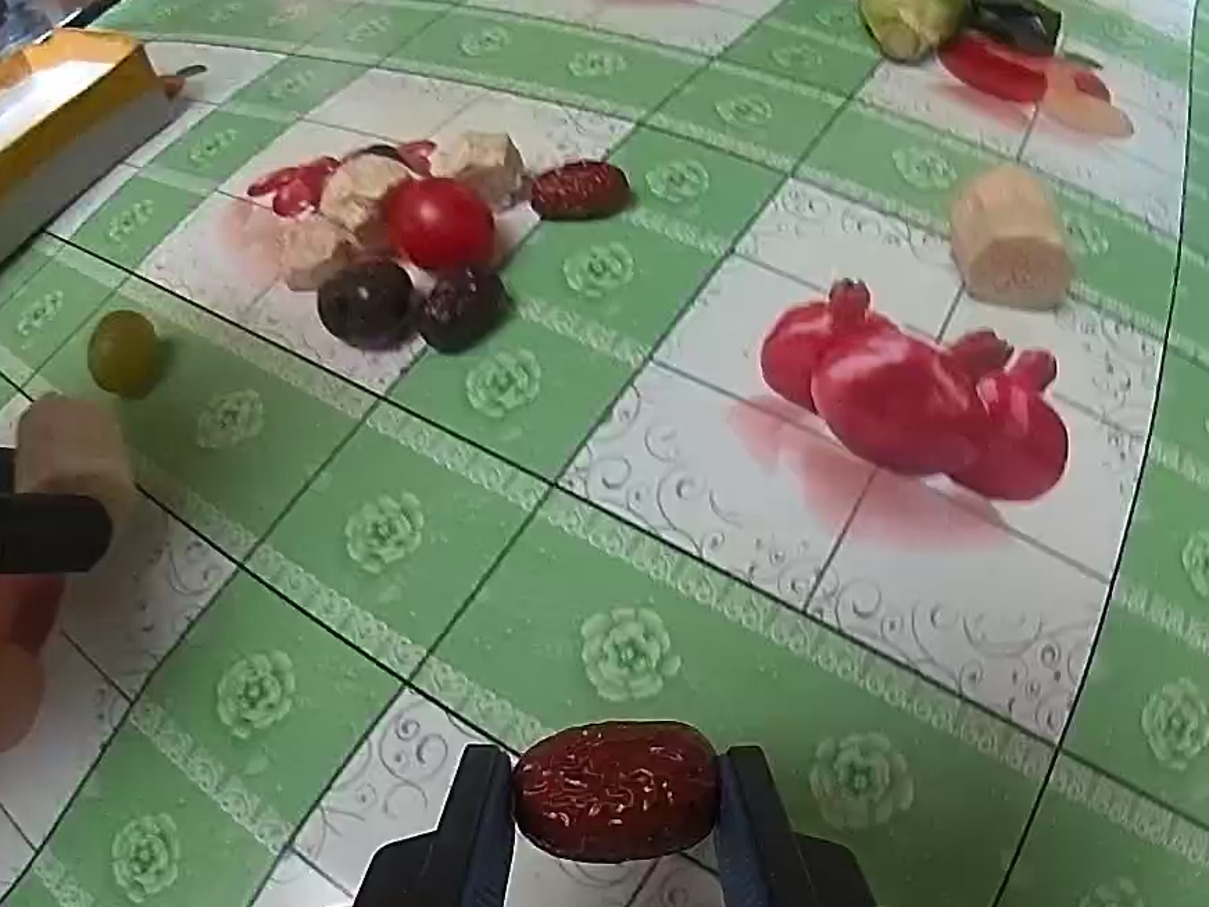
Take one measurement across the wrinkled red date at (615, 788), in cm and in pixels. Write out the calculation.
Actual size: about 2.0 cm
Edges: (614, 722), (617, 861)
Apparent size = sqrt((617 - 614)^2 + (861 - 722)^2) = 139 px
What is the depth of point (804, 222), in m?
0.251
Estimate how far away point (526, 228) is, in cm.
25.6
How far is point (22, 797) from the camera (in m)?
0.178
